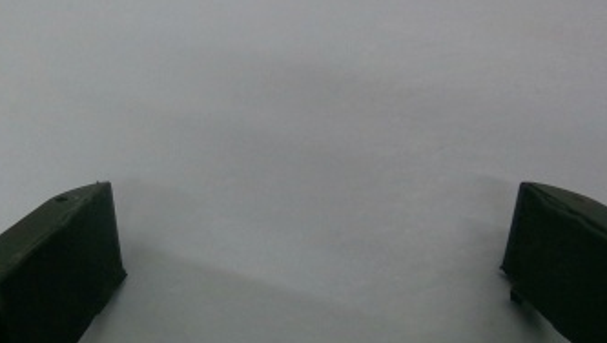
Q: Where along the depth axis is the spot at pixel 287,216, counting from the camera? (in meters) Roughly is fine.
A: Roughly 0.12 m from the viewpoint.
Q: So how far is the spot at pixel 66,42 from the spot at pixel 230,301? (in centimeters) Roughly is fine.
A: 11 cm or so.
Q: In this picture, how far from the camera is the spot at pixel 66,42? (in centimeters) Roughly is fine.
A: The camera is 14 cm from the spot at pixel 66,42.
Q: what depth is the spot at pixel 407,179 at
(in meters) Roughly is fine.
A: Close to 0.13 m.
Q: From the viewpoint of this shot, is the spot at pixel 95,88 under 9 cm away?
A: no
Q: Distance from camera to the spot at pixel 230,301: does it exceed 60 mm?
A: yes
